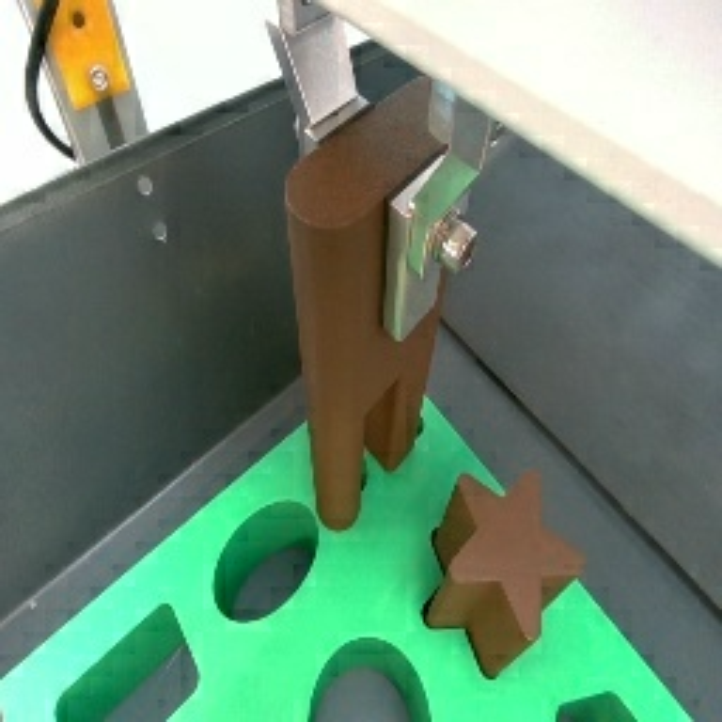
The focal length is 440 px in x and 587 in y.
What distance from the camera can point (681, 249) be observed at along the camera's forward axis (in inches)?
10.70

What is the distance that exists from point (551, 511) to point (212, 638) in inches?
8.48

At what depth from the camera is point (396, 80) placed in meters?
0.290

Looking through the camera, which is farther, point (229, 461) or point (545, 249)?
point (545, 249)

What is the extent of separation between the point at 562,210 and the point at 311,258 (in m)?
0.261

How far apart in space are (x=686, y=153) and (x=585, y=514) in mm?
275

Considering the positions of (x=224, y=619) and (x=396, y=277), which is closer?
(x=396, y=277)

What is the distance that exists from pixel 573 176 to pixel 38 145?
1.288ft

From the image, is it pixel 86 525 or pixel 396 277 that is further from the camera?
pixel 86 525

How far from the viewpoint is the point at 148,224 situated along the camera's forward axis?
229 mm

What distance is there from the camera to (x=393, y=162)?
11.9 centimetres

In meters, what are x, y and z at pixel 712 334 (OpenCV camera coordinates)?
(0.216, -0.012, 0.262)

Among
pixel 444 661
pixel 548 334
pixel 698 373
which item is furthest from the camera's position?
pixel 548 334

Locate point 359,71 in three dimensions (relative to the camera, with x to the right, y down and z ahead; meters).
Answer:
(0.004, -0.133, 0.269)

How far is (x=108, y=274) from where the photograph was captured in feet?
0.735

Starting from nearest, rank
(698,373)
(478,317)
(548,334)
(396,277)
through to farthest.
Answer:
(396,277)
(698,373)
(548,334)
(478,317)

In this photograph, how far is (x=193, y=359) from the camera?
0.270 metres

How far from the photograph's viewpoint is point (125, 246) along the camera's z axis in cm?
22.5

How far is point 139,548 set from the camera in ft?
0.867

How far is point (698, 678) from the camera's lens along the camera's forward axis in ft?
0.806

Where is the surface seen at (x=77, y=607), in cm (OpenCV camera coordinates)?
(-15.6, 10.5, 24.7)

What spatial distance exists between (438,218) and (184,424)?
0.220 meters

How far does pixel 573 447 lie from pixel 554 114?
0.279m
